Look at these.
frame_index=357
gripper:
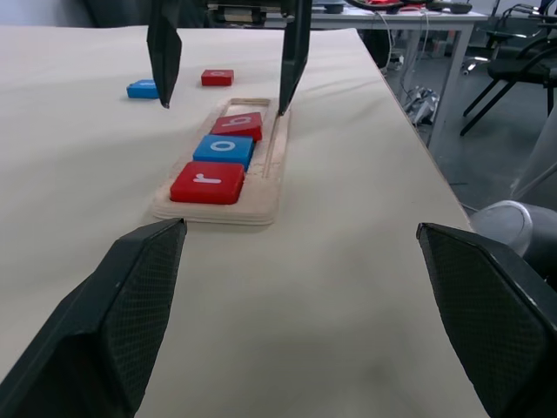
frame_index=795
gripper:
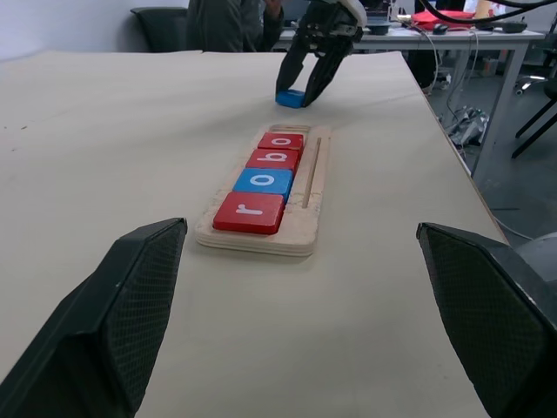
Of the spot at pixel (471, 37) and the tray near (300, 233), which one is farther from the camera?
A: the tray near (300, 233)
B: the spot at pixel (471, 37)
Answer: B: the spot at pixel (471, 37)
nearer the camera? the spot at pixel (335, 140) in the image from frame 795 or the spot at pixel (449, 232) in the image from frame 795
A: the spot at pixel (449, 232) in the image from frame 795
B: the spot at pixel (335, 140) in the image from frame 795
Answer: A: the spot at pixel (449, 232) in the image from frame 795
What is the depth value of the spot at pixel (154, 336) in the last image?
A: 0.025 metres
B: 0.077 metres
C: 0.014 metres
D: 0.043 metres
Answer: B: 0.077 metres
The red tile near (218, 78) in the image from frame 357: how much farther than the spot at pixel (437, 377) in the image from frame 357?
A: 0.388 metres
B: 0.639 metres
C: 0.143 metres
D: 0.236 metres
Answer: D: 0.236 metres
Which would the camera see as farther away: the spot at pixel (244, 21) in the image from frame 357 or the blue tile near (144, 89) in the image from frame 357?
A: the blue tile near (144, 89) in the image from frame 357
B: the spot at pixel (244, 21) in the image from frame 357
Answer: A: the blue tile near (144, 89) in the image from frame 357
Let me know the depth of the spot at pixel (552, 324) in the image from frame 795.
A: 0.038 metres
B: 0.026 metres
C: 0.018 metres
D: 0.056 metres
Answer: D: 0.056 metres
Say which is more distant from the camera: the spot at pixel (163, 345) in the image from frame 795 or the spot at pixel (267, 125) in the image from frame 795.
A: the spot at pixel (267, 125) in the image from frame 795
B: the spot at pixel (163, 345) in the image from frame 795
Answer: A: the spot at pixel (267, 125) in the image from frame 795
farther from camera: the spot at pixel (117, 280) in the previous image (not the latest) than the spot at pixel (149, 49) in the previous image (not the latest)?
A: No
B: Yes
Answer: A: No
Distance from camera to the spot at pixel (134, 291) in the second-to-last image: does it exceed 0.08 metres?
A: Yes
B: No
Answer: B: No
